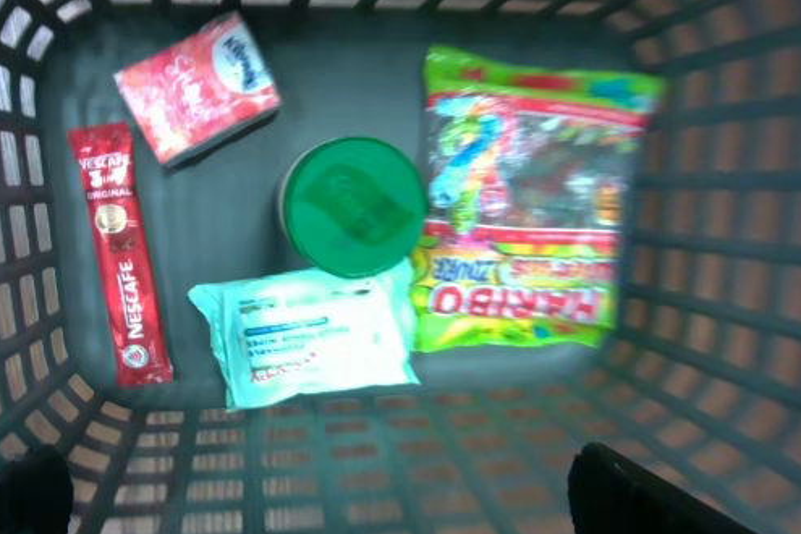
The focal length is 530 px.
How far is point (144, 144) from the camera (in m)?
0.30
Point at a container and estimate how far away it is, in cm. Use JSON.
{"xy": [351, 191], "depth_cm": 23.9}
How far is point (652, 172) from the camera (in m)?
0.32
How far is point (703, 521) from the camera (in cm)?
6.6
